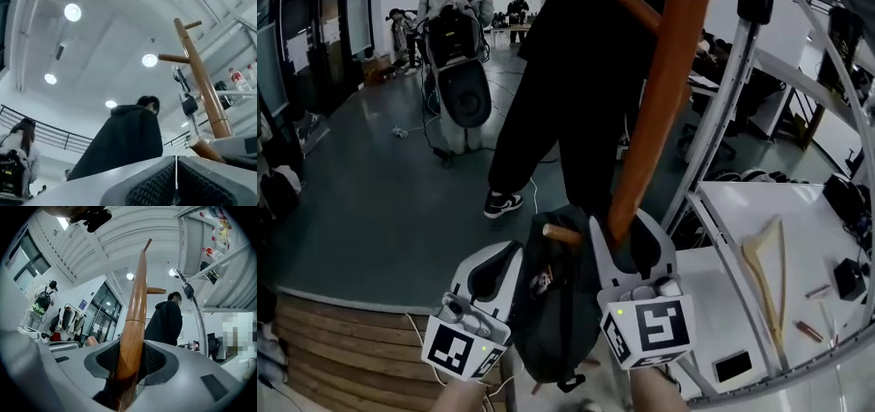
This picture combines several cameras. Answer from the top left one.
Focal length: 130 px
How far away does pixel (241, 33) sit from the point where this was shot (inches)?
About 22.0 in.
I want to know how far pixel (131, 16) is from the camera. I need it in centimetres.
That's 128.1 cm.
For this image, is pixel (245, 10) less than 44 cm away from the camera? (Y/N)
N
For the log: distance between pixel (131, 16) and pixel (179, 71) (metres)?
Best guess: 0.880 m.
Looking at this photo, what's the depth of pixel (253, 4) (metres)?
Somewhere near 0.910 m.
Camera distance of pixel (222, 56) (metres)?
Roughly 0.710 m from the viewpoint.
